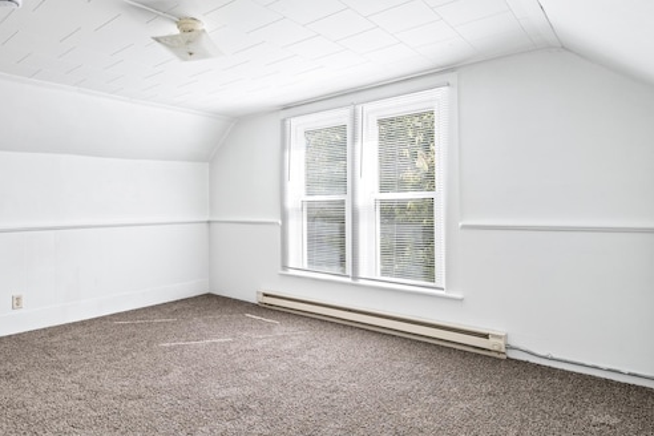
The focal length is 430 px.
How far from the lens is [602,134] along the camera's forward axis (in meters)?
2.92

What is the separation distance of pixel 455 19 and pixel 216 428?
2642 mm

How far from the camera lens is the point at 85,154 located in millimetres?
4275

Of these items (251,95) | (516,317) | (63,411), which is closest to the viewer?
(63,411)

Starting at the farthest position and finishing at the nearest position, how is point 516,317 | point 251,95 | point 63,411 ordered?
point 251,95 > point 516,317 > point 63,411

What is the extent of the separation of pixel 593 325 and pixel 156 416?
2762 millimetres

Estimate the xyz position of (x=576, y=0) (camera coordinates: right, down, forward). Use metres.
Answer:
(1.13, -1.00, 2.03)

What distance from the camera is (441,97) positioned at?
3602 mm

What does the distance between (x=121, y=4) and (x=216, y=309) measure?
11.0ft

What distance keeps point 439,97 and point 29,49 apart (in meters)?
3.04

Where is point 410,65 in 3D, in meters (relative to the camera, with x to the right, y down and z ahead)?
(0.64, -1.19, 3.39)

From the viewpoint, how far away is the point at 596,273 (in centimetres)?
297

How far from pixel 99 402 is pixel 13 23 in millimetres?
2244

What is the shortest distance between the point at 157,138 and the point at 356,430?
3.65 m

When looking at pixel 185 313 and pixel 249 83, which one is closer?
pixel 249 83

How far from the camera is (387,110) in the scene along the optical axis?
3.97 metres

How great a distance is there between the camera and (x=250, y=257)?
5.04m

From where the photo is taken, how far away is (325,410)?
2490mm

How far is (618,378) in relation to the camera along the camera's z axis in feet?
9.63

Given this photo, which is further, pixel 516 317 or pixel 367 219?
pixel 367 219

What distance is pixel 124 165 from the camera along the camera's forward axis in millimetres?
4642

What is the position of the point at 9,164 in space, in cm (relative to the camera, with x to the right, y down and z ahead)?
(-292, -49, 375)
